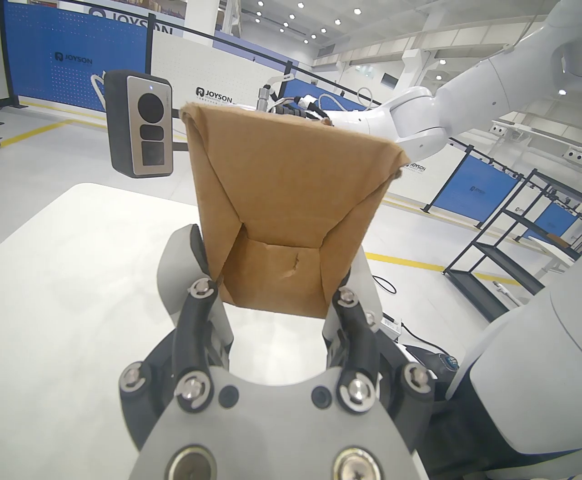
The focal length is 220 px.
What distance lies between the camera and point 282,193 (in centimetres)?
8.9

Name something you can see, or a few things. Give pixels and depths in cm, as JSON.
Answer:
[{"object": "blue partition panel", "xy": [55, 77], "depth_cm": 207.4}, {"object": "white pegboard panel", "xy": [228, 67], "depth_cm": 226.7}, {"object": "black shelving rack", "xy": [504, 255], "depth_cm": 175.3}, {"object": "carton", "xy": [291, 192], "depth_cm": 8.8}]

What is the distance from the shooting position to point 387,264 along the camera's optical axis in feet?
6.178

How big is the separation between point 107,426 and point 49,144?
2.601 metres

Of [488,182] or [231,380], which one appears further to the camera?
[488,182]

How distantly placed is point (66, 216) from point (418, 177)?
399.8cm

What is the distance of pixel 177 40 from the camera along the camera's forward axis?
2078 mm

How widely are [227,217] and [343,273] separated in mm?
58

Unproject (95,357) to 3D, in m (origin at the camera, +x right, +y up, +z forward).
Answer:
(-0.203, -0.126, 0.229)

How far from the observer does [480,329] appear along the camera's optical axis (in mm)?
1524

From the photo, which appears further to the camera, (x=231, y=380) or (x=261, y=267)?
(x=261, y=267)

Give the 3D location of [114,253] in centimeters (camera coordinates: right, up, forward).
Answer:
(-26.9, -1.5, 34.8)

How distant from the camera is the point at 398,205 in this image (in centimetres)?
335.6

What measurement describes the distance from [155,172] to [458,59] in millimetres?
6183

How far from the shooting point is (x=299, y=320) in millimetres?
368

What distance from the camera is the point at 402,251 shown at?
2172mm

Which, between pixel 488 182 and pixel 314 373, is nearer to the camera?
pixel 314 373

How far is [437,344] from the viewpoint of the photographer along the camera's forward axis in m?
1.297
